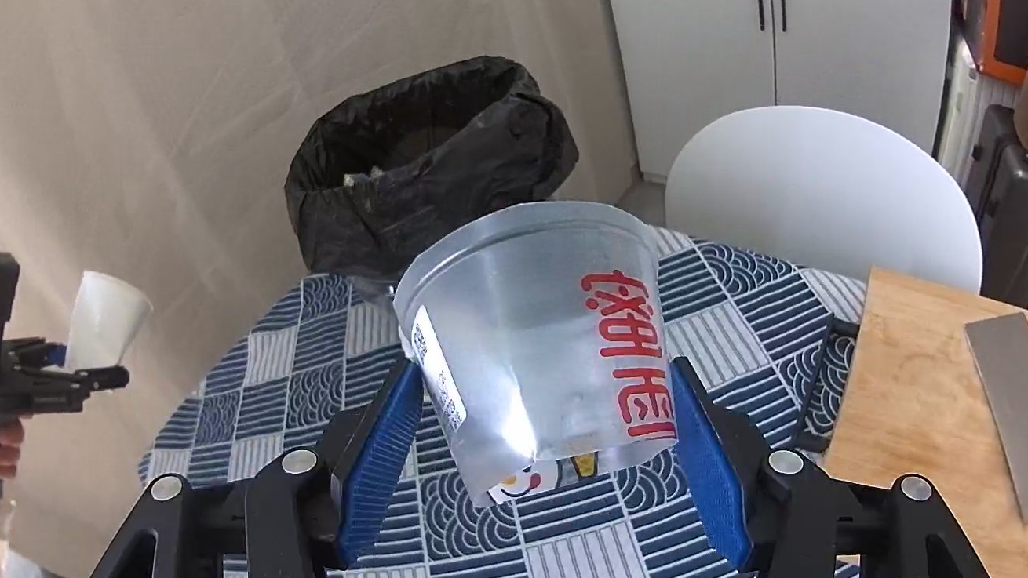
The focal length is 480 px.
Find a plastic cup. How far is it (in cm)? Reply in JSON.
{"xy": [529, 321], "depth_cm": 10.0}
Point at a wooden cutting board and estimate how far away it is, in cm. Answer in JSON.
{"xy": [913, 409], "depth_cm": 25.1}
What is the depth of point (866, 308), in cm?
32.3
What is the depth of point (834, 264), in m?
0.479
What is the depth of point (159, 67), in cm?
49.7
